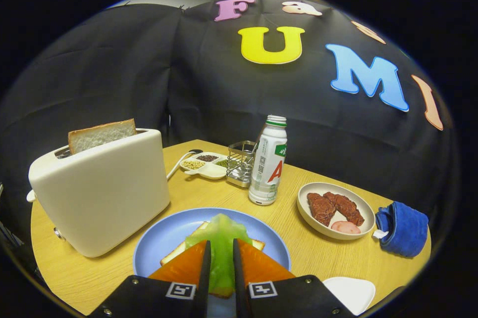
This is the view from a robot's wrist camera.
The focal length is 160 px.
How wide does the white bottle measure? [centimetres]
roughly 5.9 cm
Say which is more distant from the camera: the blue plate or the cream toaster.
the blue plate
